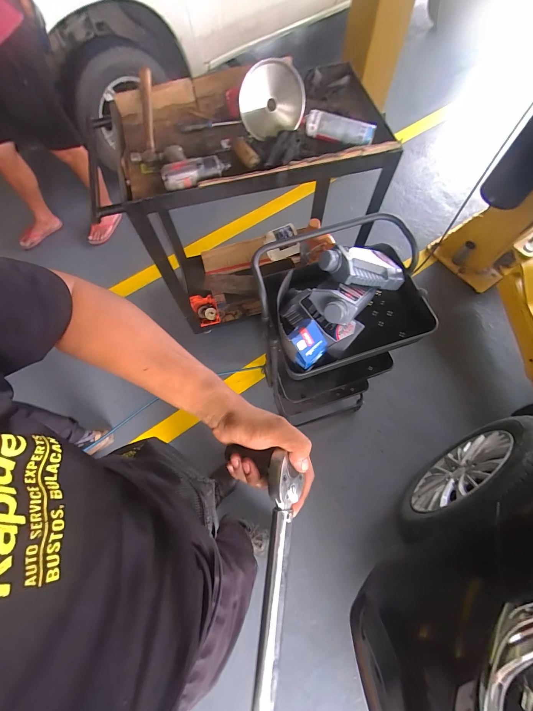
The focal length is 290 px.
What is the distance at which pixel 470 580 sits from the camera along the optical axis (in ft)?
2.30

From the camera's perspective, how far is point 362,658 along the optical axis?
31.66 inches

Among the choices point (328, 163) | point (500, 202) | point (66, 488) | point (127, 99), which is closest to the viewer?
point (66, 488)

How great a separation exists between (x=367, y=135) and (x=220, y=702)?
1.88 m

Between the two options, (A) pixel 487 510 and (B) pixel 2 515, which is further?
(A) pixel 487 510

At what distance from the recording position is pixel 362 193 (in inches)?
61.11

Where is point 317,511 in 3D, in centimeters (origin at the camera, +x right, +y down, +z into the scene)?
(21.3, 65.0, 121.2)

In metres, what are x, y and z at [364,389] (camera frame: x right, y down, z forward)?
(0.409, 0.142, 1.218)

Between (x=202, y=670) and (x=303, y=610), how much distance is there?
84.8 cm

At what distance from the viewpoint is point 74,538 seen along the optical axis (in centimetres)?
19.7

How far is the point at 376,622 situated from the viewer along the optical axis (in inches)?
30.36

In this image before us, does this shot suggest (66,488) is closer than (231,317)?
Yes

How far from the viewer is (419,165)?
1.82 meters

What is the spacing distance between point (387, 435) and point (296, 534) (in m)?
0.58

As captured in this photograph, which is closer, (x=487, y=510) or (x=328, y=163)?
(x=487, y=510)

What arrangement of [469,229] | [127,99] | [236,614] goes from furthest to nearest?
[469,229] → [127,99] → [236,614]

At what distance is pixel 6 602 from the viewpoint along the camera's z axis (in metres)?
0.15

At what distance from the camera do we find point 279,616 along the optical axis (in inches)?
10.96

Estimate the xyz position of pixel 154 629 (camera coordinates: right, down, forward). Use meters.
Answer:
(-0.095, 0.234, 0.248)

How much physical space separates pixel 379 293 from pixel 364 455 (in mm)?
795

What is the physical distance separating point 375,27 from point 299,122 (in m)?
1.10

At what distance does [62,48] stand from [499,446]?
2.76 m

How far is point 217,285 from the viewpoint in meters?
1.45
